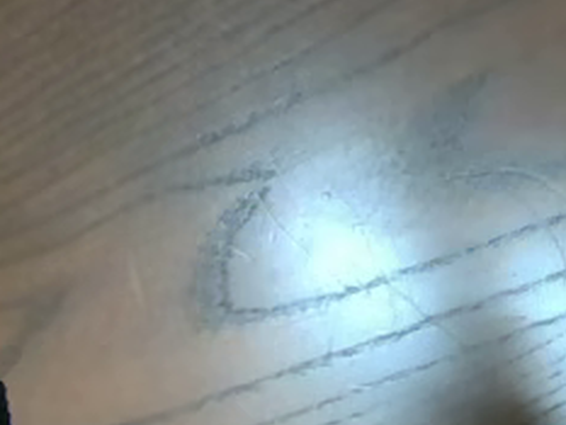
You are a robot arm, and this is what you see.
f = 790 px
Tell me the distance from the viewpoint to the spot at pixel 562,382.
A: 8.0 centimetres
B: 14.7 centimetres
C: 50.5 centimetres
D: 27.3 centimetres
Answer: D
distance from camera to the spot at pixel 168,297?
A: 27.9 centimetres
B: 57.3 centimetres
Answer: A
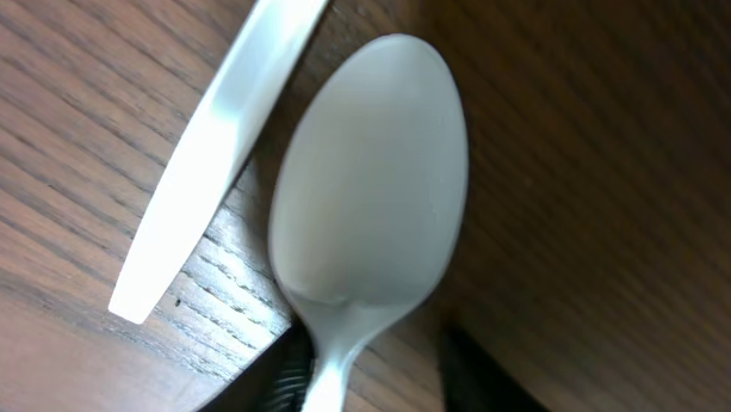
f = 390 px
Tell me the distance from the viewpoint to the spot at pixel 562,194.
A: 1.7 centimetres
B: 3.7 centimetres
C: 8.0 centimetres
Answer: C
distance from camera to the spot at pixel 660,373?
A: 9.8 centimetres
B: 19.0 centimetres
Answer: A
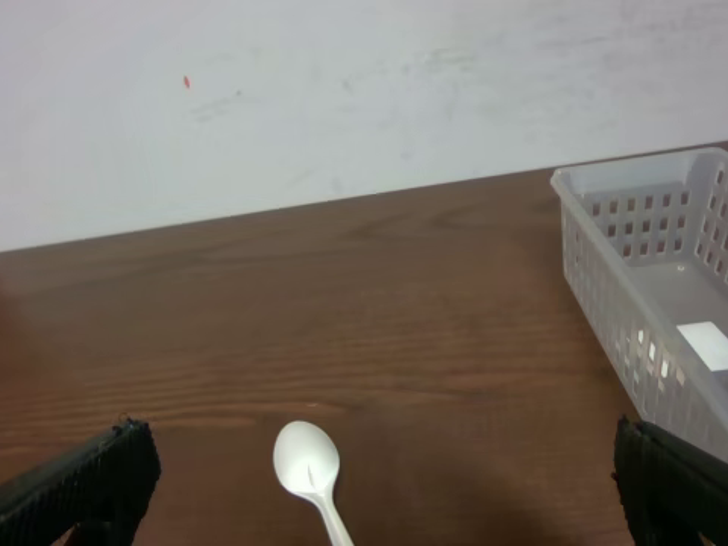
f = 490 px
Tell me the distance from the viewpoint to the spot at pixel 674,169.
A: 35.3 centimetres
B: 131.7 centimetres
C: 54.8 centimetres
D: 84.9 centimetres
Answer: A
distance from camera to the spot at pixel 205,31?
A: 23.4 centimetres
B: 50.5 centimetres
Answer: B
